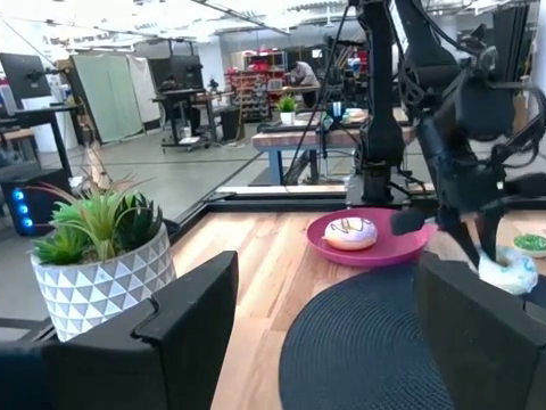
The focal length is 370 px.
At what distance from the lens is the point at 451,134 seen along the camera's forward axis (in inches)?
15.94

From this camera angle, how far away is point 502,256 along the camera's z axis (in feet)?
1.47

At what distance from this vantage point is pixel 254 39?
17.256 feet

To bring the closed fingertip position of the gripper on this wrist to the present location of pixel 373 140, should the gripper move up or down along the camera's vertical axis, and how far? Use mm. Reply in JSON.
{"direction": "up", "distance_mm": 142}

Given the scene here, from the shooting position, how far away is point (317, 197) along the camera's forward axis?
2.738 feet

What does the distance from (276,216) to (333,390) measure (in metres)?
0.47

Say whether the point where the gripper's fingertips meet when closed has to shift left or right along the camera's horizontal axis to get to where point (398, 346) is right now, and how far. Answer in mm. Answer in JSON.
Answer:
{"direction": "right", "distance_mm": 117}

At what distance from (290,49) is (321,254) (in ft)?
16.47

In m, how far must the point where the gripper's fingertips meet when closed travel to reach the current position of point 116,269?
0.31

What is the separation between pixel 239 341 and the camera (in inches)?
16.80

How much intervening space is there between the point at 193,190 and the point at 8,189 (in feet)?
4.95

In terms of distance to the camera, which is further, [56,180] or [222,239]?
[56,180]

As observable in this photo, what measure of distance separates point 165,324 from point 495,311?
61 mm

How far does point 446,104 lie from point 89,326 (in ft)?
1.47

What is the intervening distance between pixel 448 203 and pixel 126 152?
5.54m

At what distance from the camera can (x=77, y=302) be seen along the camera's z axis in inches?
14.45

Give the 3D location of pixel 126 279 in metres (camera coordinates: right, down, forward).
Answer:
(-0.144, 0.074, 0.374)

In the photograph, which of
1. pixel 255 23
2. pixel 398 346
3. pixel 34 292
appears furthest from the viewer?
pixel 255 23

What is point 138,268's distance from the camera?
0.38m

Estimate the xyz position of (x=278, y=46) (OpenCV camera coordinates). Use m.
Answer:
(0.083, -2.256, 5.257)

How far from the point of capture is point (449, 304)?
8.2 cm

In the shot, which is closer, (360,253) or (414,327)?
(414,327)

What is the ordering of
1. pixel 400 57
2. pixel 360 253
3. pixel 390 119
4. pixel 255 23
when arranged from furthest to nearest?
1. pixel 255 23
2. pixel 390 119
3. pixel 360 253
4. pixel 400 57

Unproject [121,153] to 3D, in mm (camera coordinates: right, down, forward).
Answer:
(-2144, -734, 5390)

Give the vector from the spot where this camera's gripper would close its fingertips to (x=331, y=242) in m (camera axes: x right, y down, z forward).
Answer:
(0.079, 0.040, 0.488)

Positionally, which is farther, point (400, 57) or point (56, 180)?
point (56, 180)

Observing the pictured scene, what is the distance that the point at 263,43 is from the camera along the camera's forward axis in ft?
17.30
